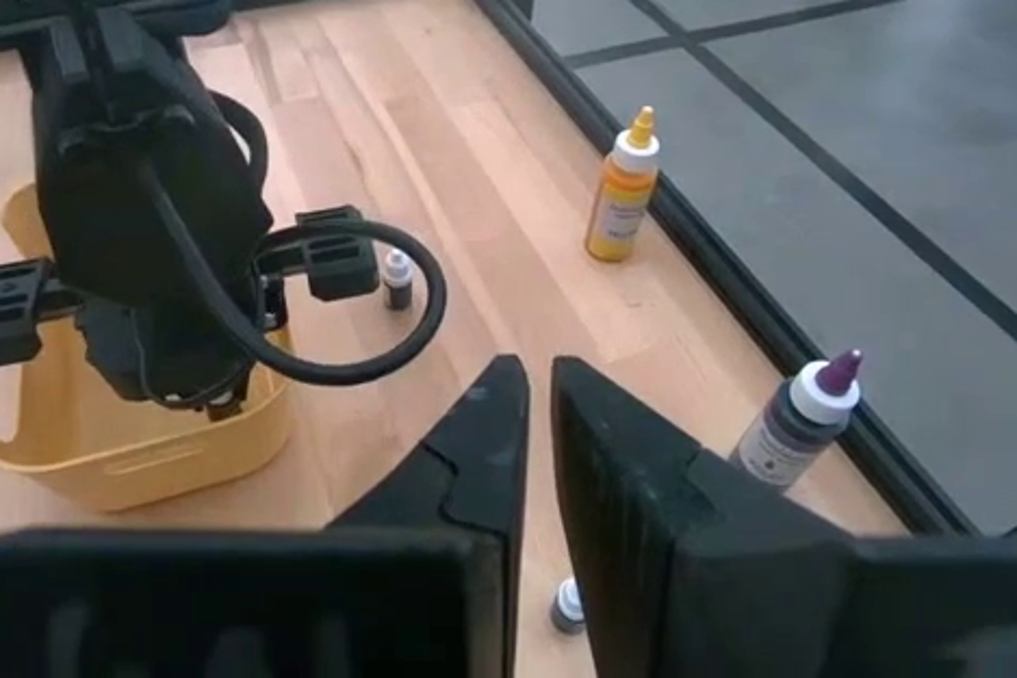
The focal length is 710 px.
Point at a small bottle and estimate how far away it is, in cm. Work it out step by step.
Position in the image: (803, 419)
Opposite edges: (778, 389), (831, 440)
Size in the image = sqrt((831 - 778)^2 + (440 - 389)^2) = 74 px
True size ≈ 3.3 cm
Distance = focal length * true size / size in the image = 710 * 3.3 / 74 = 31.7 cm
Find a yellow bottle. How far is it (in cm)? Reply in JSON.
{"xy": [629, 165], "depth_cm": 45.0}
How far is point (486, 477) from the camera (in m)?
0.069
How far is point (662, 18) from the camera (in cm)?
240.2
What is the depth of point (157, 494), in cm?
35.5
